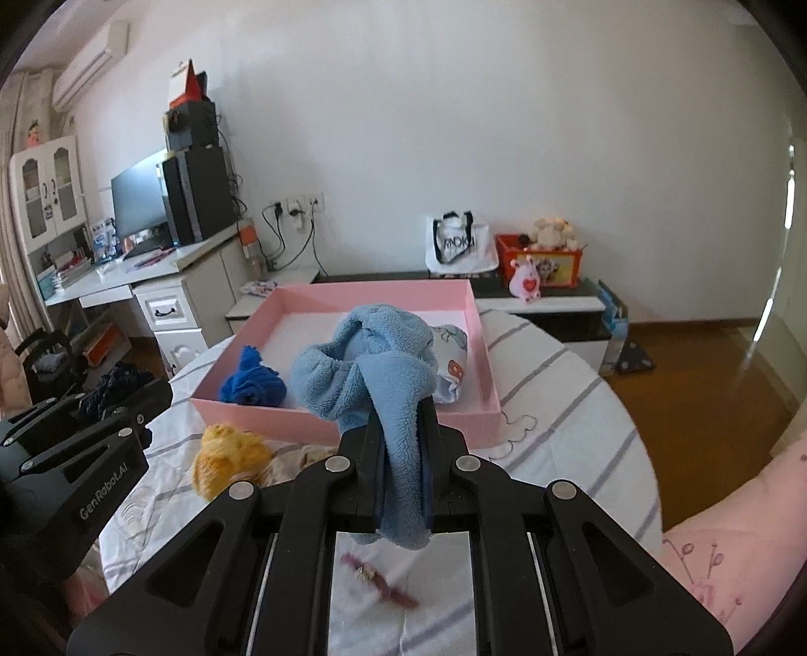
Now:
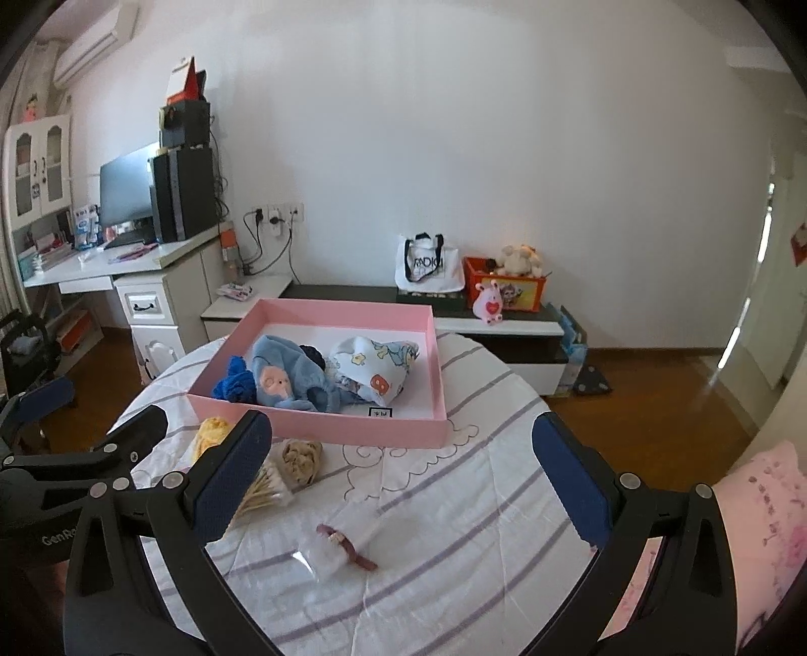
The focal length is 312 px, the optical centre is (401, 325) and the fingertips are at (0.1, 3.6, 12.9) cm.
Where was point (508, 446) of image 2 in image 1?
[572, 439]
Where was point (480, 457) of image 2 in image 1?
[541, 454]
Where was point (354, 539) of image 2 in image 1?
[387, 572]
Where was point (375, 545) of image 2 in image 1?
[414, 576]
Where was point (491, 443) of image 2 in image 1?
[552, 436]
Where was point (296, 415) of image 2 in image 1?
[315, 417]
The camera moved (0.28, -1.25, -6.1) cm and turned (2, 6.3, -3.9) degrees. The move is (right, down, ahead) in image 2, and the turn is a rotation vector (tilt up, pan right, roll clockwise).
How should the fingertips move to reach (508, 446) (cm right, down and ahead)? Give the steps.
In image 1: (572, 439)
Lens distortion: too large to triangulate
Depth by eye ≈ 30.7 cm
Right of the camera ≈ 11.7 cm
Down from the camera ≈ 13.2 cm
From the fingertips = (right, down, depth) - fingertips = (11.7, 13.2, 30.7) - (0.1, 3.6, 12.9) = (11.6, 9.6, 17.8) cm
Is that point where the fingertips would close? no
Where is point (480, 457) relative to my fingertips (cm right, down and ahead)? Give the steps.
In image 1: (541, 454)
Lens distortion: too large to triangulate
Depth by eye ≈ 29.7 cm
Right of the camera ≈ 8.3 cm
Down from the camera ≈ 13.8 cm
From the fingertips = (right, down, depth) - fingertips = (8.3, 13.8, 29.7) - (0.1, 3.6, 12.9) = (8.2, 10.2, 16.8) cm
Is that point where the fingertips would close? no
